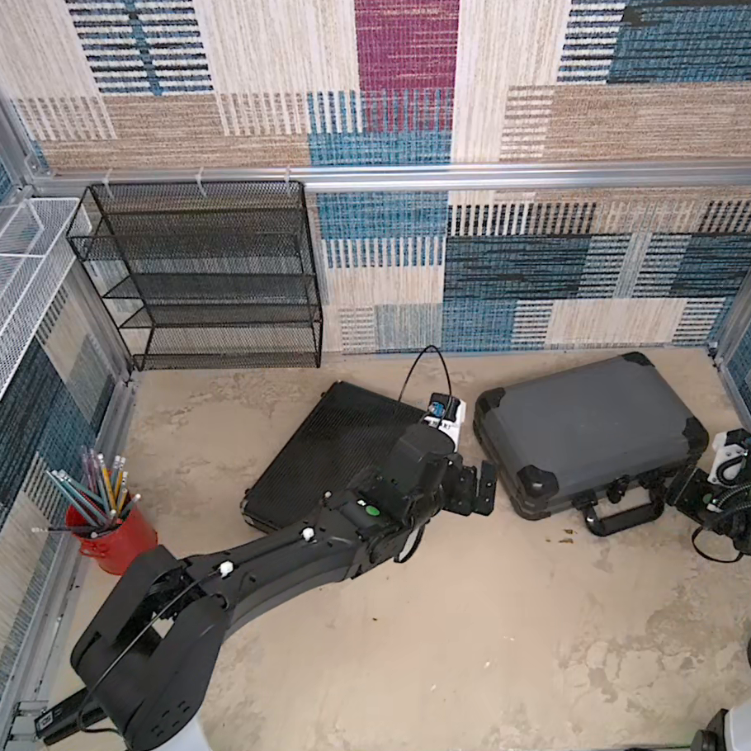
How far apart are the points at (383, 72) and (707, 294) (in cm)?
71.6
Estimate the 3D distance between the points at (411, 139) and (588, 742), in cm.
86.7
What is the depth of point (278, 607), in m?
0.557
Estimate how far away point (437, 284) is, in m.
1.140
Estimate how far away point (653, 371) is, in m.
1.077
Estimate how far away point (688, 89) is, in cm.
88.0
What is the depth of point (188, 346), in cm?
123.9
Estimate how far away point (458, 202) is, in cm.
102.1
